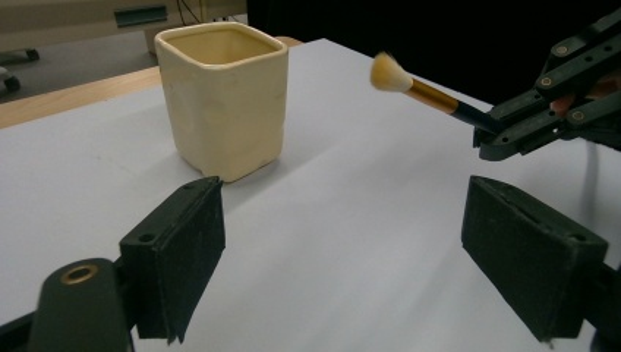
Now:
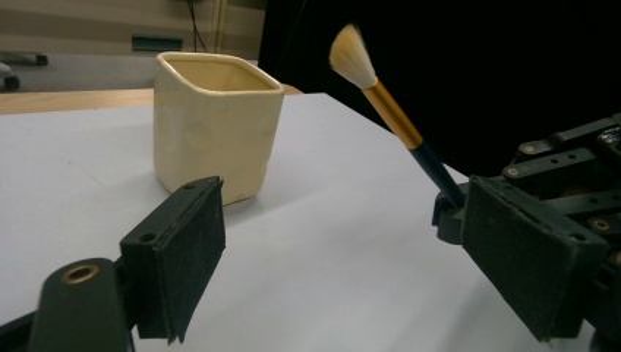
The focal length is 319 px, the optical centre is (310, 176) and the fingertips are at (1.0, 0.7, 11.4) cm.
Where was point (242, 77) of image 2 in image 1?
[242, 41]
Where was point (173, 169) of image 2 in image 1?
[196, 147]
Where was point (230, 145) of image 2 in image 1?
[246, 115]
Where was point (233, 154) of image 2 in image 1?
[250, 123]
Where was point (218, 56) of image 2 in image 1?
[214, 24]
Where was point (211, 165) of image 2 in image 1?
[231, 137]
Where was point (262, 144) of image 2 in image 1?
[276, 107]
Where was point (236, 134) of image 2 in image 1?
[249, 103]
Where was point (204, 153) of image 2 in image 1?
[222, 127]
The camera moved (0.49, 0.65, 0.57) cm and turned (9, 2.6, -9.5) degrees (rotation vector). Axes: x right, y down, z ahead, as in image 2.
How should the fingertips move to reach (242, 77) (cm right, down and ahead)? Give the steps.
Match in image 1: (242, 41)
Lens distortion: small
With the camera's turn undone = (242, 41) rotated by (-9, -2.6, 9.5) degrees = (249, 86)
Disparity in y = 86 − 77 = 9 px, too small to triangulate
Estimated depth ≈ 28.8 cm
Right of the camera = (x − centre x) × depth ÷ focal length = (242 − 310) × 28.8 ÷ 319 = -6.1 cm
Down from the camera = (y − centre y) × depth ÷ focal length = (77 − 176) × 28.8 ÷ 319 = -8.9 cm
From the fingertips = (right, down, depth) − fingertips = (-6.1, -8.9, 28.8) − (1.0, 0.7, 11.4) = (-7.1, -9.6, 17.4) cm
Would closing now pinch that exact spot? no
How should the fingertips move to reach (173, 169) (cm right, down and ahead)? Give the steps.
Match in image 1: (196, 147)
Lens distortion: small, but there's too little parallax to triangulate reliably
Estimated depth ≈ 24.8 cm
Right of the camera = (x − centre x) × depth ÷ focal length = (173 − 310) × 24.8 ÷ 319 = -10.7 cm
Down from the camera = (y − centre y) × depth ÷ focal length = (169 − 176) × 24.8 ÷ 319 = -0.5 cm
From the fingertips = (right, down, depth) − fingertips = (-10.7, -0.5, 24.8) − (1.0, 0.7, 11.4) = (-11.7, -1.2, 13.4) cm
Would closing now pinch that exact spot? no
